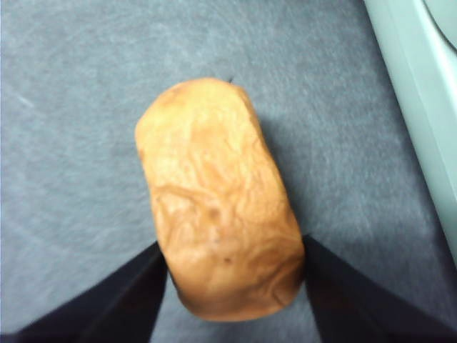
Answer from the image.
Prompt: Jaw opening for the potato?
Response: The estimated width of the potato is 4.3 cm.

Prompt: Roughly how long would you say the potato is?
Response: At full length, the potato measures close to 8.4 cm.

